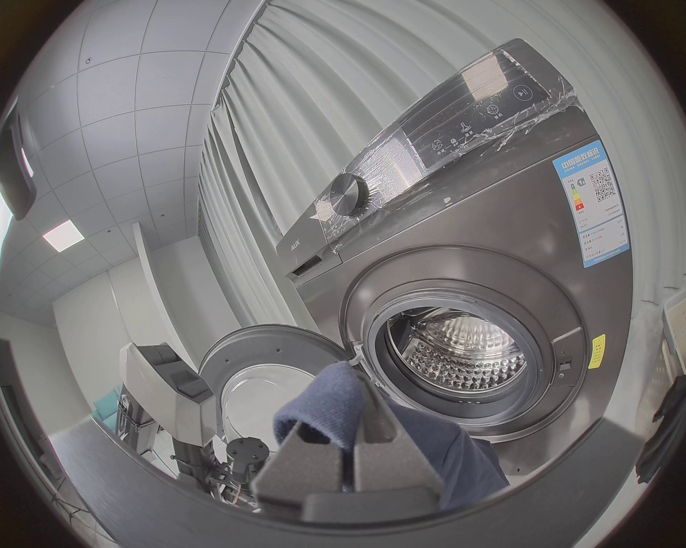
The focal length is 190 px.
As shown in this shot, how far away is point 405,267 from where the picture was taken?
258 mm

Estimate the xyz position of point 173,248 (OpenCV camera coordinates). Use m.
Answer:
(-3.763, -0.558, 3.180)

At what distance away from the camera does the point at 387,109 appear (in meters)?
0.602

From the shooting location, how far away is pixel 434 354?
498 millimetres

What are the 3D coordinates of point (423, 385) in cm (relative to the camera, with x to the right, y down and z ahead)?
(19.9, 28.0, 39.8)

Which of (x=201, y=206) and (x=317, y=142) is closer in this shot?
(x=317, y=142)

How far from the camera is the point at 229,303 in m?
3.497

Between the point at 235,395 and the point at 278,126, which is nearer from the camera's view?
the point at 235,395

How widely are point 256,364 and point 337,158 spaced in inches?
36.36

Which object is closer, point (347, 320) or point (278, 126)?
point (347, 320)

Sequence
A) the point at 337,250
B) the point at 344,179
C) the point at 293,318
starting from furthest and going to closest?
the point at 293,318 → the point at 337,250 → the point at 344,179

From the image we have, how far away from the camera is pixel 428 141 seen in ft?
0.526

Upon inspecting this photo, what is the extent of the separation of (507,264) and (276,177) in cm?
133.5

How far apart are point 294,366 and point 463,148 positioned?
1.514 ft

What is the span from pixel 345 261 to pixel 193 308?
13.726ft

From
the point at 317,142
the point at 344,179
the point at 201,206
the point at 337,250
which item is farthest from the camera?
the point at 201,206

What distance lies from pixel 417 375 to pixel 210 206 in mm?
2626

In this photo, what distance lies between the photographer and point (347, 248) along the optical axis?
30.0 centimetres

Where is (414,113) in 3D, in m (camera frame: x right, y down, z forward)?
(0.079, -0.180, 0.160)

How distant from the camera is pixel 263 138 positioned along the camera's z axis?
3.556 ft

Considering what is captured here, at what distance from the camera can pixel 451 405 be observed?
33.3 cm

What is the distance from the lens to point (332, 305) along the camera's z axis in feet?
1.315

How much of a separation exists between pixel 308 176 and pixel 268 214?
51.9cm
